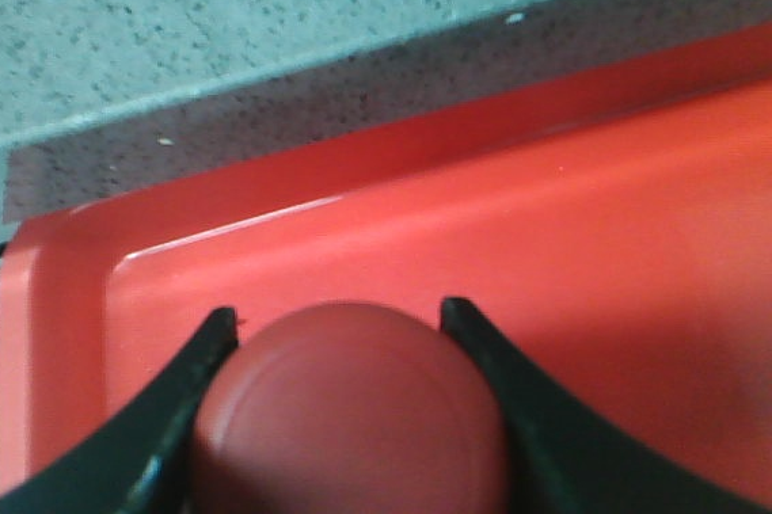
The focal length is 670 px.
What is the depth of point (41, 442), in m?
0.21
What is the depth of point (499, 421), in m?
0.08
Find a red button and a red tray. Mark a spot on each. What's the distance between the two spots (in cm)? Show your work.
Red button: at (352, 411), depth ≈ 8.2 cm
Red tray: at (604, 223), depth ≈ 21.6 cm
Offset in the image plane ≈ 8.6 cm
Depth offset = 21.6 − 8.2 = 13.4 cm
Straight-line distance = √(offset in the image plane² + depth offset²) = √(8.6² + 13.4²) = 15.9 cm
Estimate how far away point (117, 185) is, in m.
0.20
